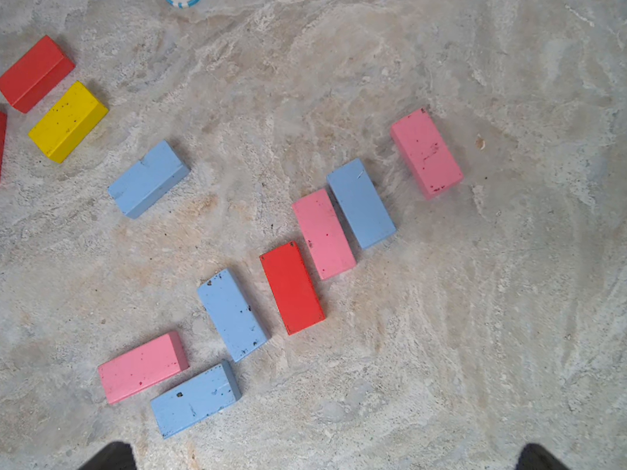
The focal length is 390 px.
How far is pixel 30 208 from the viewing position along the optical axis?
13.56 inches

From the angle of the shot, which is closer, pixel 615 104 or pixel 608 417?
pixel 608 417

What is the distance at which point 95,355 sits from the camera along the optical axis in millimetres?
318

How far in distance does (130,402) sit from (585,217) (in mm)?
369

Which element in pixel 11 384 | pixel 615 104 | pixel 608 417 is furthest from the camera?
pixel 11 384

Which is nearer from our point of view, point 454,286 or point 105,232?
point 454,286

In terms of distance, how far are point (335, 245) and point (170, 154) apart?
150 mm

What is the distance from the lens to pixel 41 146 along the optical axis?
1.098 feet

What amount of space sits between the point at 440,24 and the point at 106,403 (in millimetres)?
390

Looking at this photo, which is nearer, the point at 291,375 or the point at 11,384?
the point at 291,375

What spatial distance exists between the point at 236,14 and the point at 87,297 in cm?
25.7

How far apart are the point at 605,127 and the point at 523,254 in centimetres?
11.2

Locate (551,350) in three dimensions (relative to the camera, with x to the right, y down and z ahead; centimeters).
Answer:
(17.1, 7.7, 27.9)

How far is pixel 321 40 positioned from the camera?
33.3 centimetres

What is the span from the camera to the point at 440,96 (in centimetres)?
31.4

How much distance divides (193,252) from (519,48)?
0.30m

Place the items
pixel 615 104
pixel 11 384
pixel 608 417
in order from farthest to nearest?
pixel 11 384 > pixel 615 104 > pixel 608 417

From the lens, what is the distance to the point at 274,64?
33.5 cm

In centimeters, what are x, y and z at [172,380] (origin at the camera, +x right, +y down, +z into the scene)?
(-10.9, 10.5, 30.8)

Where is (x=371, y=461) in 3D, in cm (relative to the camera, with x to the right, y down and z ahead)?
(4.2, 15.2, 28.3)

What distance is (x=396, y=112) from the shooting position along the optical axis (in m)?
0.32

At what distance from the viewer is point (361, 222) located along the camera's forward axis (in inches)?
11.55

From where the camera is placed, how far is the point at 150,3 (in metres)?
0.36
